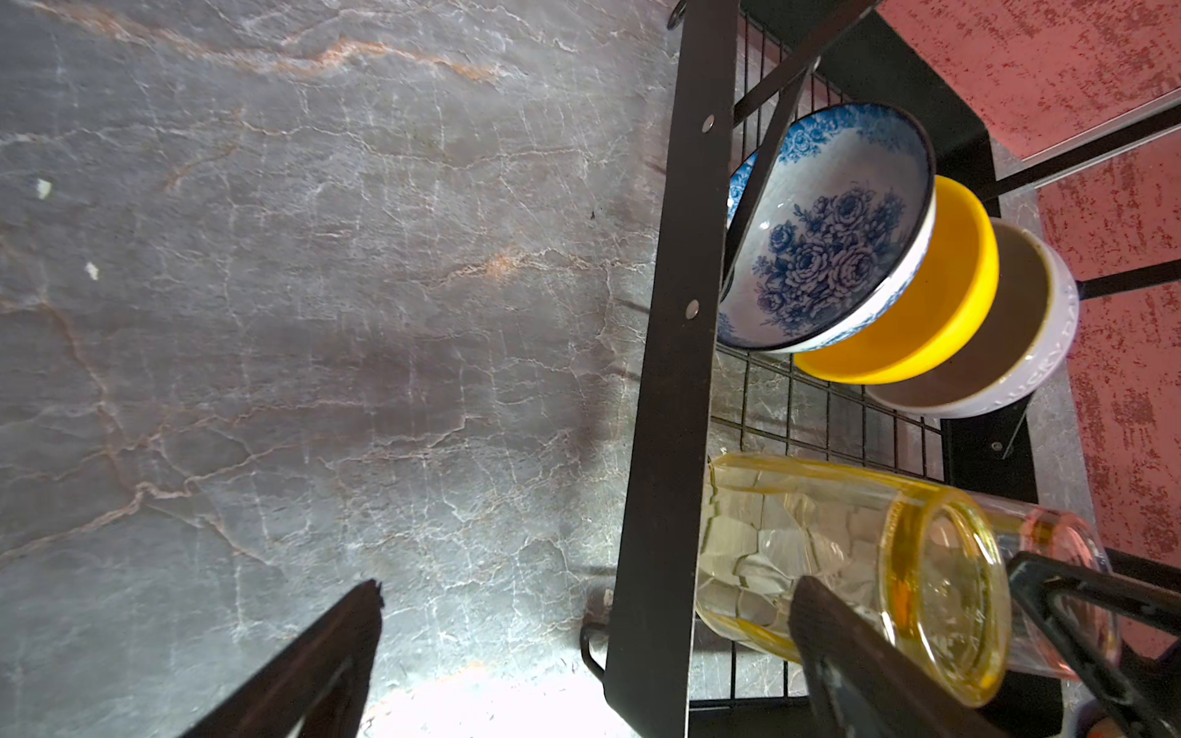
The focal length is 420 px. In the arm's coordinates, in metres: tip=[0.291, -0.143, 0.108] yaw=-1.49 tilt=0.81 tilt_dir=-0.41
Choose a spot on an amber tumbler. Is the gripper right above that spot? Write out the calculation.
Amber tumbler: pixel (831, 549)
Where the gripper would land: (480, 542)
Gap right in the image ≈ 0.097 m
Gap up in the image ≈ 0.003 m
Image right, in the arm's axes = (cos(yaw), sin(yaw)) = (cos(-1.49), sin(-1.49)) = (0.081, -0.997)
Image up, in the arm's axes = (-sin(yaw), cos(yaw)) = (0.997, 0.081)
Move = gap right × image right + gap up × image up = 0.097 × (0.081, -0.997) + 0.003 × (0.997, 0.081) = (0.011, -0.096) m
Target = tip + move = (0.291, -0.143) + (0.011, -0.096) = (0.302, -0.239) m
Distance to move = √(0.011² + (-0.096)²) = 0.097 m
Lined up (within 0.02 m)? 0.097 ≥ 0.02, so no
